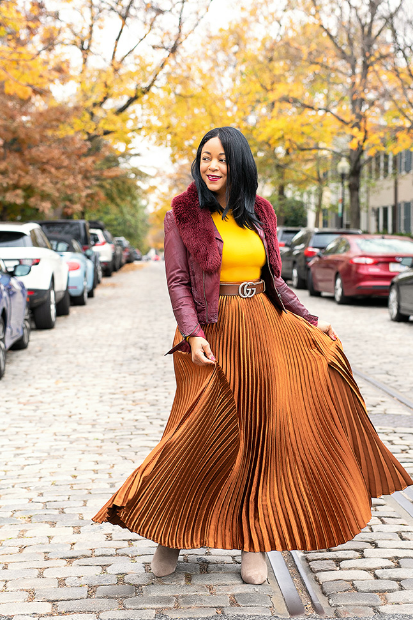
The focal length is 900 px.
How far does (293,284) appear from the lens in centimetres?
2475

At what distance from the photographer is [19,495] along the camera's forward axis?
5.09 meters

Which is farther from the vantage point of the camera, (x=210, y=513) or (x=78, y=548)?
(x=78, y=548)

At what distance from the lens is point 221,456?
3465 mm

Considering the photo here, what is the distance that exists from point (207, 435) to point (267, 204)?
1021mm

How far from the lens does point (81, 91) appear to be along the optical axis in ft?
95.7

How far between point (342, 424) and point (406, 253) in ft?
47.5

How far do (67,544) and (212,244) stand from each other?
5.40ft

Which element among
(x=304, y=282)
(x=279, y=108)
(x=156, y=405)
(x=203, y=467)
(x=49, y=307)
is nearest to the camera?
(x=203, y=467)

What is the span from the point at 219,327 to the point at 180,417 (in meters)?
0.39

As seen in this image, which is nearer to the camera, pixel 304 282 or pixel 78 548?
pixel 78 548

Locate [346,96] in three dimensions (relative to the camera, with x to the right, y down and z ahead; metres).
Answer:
(4.62, -7.04, 29.52)

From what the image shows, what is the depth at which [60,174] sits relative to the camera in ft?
82.7

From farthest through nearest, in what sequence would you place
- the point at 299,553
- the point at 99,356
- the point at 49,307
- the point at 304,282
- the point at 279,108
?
the point at 279,108
the point at 304,282
the point at 49,307
the point at 99,356
the point at 299,553

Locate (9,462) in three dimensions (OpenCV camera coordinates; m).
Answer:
(-1.28, 0.99, 5.85)

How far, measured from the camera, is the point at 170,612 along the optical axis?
133 inches

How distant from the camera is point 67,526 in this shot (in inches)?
177

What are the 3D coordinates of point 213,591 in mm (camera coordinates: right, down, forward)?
(28, 1122, 3598)

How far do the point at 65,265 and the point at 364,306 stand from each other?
6.32m

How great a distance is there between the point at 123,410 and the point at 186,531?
166 inches

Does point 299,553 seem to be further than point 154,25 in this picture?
No

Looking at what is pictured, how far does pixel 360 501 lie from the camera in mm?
3514

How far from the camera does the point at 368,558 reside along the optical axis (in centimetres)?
404
